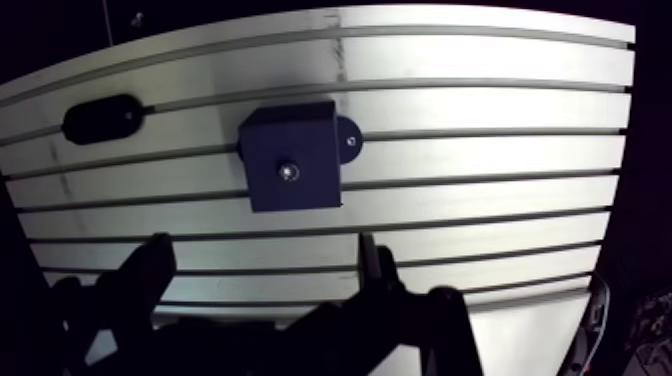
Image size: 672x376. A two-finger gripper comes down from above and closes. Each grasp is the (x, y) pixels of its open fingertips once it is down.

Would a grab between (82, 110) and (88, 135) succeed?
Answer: No

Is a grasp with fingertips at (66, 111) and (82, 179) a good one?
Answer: No

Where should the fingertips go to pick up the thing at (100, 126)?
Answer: [[97, 89], [108, 148]]

